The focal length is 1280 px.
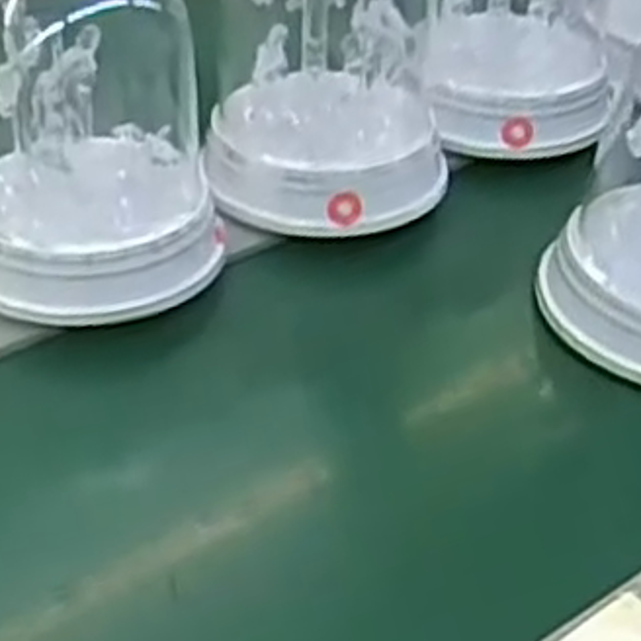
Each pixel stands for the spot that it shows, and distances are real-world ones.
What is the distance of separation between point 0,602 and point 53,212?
1.128 ft

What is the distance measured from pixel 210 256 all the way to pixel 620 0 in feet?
1.289

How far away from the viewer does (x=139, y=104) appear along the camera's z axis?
0.667m

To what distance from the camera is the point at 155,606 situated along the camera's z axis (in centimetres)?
102.0

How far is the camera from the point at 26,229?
0.683 m

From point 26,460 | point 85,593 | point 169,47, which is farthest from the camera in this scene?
point 85,593

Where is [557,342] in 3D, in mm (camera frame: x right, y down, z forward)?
(135, 13, 746)

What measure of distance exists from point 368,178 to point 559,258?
119mm

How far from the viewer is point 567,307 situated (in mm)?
730

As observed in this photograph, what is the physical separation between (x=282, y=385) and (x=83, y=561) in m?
0.194

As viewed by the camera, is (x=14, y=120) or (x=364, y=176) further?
(x=364, y=176)

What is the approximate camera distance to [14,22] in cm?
65.4

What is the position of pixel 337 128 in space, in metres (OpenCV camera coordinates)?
(0.009, -0.114, 0.773)

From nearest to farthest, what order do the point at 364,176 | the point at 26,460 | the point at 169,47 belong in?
the point at 169,47 → the point at 364,176 → the point at 26,460

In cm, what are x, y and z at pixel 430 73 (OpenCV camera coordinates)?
(7.1, -16.0, 84.9)

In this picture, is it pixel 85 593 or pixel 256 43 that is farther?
pixel 85 593

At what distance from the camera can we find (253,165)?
2.520 ft

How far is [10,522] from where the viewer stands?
873 mm

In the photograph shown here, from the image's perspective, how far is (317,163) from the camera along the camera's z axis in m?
0.766

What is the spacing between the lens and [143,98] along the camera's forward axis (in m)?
0.667

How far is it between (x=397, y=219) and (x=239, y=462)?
9.97 inches

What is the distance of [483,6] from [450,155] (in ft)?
0.401

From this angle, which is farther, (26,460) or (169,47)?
(26,460)
